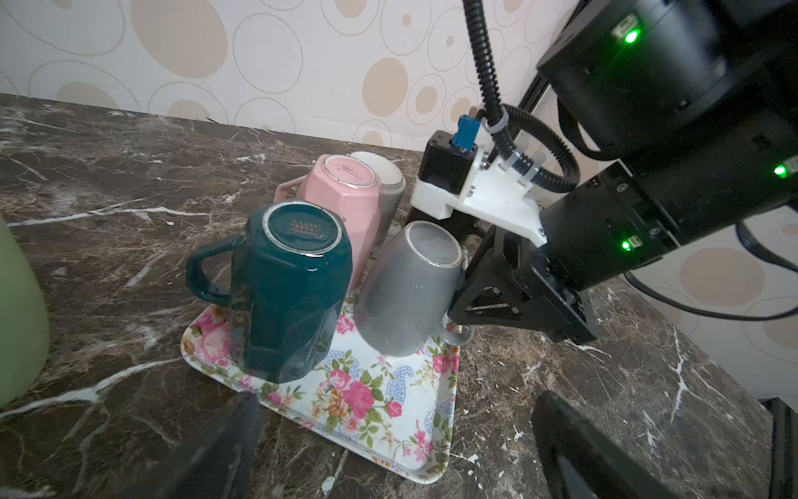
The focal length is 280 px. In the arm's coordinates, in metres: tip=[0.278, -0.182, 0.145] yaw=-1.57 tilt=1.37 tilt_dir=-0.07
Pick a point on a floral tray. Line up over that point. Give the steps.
Floral tray: at (389, 401)
Spot straight below the gripper: below the picture
Gap right in the picture ≈ 0.046 m
Gap up in the picture ≈ 0.066 m
Picture right, in the arm's axes = (cos(yaw), sin(yaw)) = (cos(-1.57), sin(-1.57)) = (0.001, -1.000)
Picture up, in the arm's axes = (-sin(yaw), cos(yaw)) = (1.000, 0.001)
Move = gap right · picture right + gap up · picture up = 0.046 · (0.001, -1.000) + 0.066 · (1.000, 0.001) = (0.066, -0.046) m
New position = tip + move = (0.278, -0.182) + (0.066, -0.046) = (0.344, -0.228) m
Distance to move = √(0.066² + (-0.046)²) = 0.080 m
Lined up to begin with (within 0.02 m)? 0.080 ≥ 0.02, so no
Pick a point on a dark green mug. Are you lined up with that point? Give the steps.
Dark green mug: at (289, 289)
Spot straight below the gripper: below the picture
Gap right in the picture ≈ -0.049 m
Gap up in the picture ≈ 0.069 m
Picture right, in the arm's axes = (cos(yaw), sin(yaw)) = (cos(-1.57), sin(-1.57)) = (0.001, -1.000)
Picture up, in the arm's axes = (-sin(yaw), cos(yaw)) = (1.000, 0.001)
Move = gap right · picture right + gap up · picture up = -0.049 · (0.001, -1.000) + 0.069 · (1.000, 0.001) = (0.069, 0.049) m
New position = tip + move = (0.278, -0.182) + (0.069, 0.049) = (0.347, -0.133) m
Distance to move = √(0.069² + 0.049²) = 0.085 m
Lined up (within 0.02 m)? 0.085 ≥ 0.02, so no
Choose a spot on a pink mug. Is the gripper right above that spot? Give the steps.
Pink mug: at (345, 194)
Spot straight below the gripper: below the picture
Gap right in the picture ≈ -0.032 m
Gap up in the picture ≈ 0.155 m
Picture right, in the arm's axes = (cos(yaw), sin(yaw)) = (cos(-1.57), sin(-1.57)) = (0.001, -1.000)
Picture up, in the arm's axes = (-sin(yaw), cos(yaw)) = (1.000, 0.001)
Move = gap right · picture right + gap up · picture up = -0.032 · (0.001, -1.000) + 0.155 · (1.000, 0.001) = (0.155, 0.032) m
New position = tip + move = (0.278, -0.182) + (0.155, 0.032) = (0.433, -0.150) m
Distance to move = √(0.155² + 0.032²) = 0.158 m
Lined up (within 0.02 m)? 0.158 ≥ 0.02, so no
